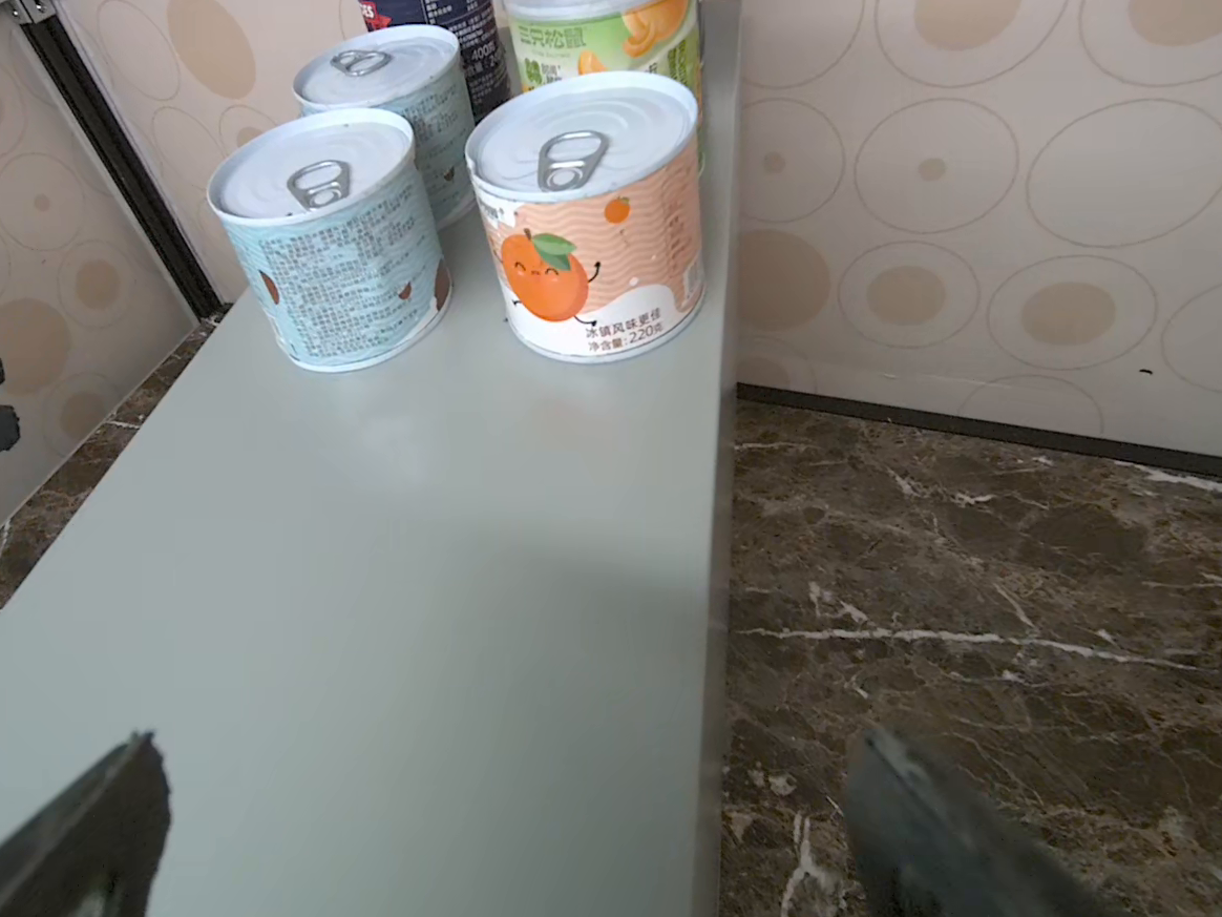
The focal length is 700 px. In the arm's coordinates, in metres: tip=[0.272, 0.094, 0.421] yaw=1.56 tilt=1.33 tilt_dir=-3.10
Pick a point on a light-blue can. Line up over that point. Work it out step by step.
Light-blue can: at (318, 199)
Where the gripper would land: (569, 912)
Gap right in the picture ~ -0.064 m
Gap up in the picture ~ 0.173 m
Picture right, in the arm's axes = (cos(yaw), sin(yaw)) = (cos(1.56), sin(1.56)) = (0.011, 1.000)
Picture up, in the arm's axes = (-sin(yaw), cos(yaw)) = (-1.000, 0.011)
Move = gap right * picture right + gap up * picture up = -0.064 * (0.011, 1.000) + 0.173 * (-1.000, 0.011) = (-0.174, -0.062) m
Target = tip + move = (0.272, 0.094) + (-0.174, -0.062) = (0.098, 0.032) m
Length of the move = sqrt((-0.174)**2 + (-0.062)**2) = 0.185 m
Lined up to begin with (within 0.02 m)? 0.185 >= 0.02, so no
